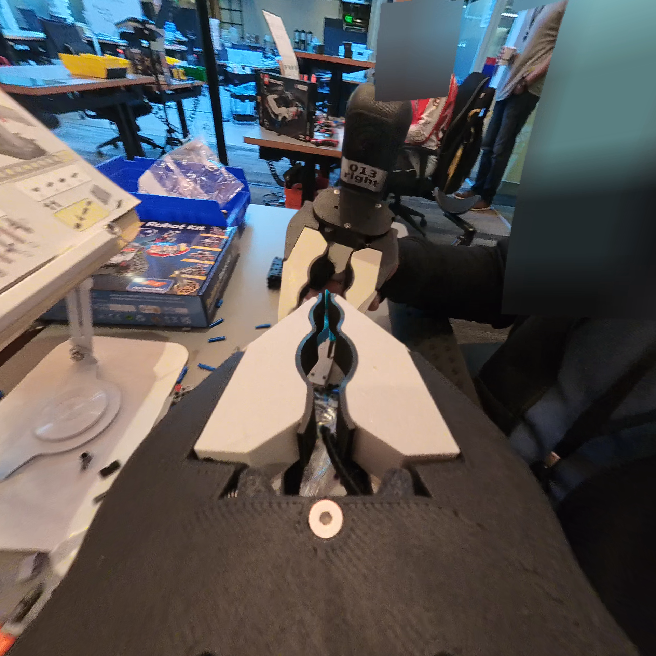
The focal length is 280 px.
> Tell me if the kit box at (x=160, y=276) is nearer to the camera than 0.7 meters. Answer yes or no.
Yes.
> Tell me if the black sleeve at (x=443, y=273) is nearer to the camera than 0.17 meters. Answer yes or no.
No.
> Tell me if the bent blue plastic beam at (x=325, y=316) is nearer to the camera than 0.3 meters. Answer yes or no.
Yes.
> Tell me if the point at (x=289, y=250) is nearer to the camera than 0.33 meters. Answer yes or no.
Yes.
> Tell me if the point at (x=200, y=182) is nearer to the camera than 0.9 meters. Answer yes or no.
Yes.
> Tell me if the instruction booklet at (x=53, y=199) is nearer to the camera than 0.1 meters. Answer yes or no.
No.
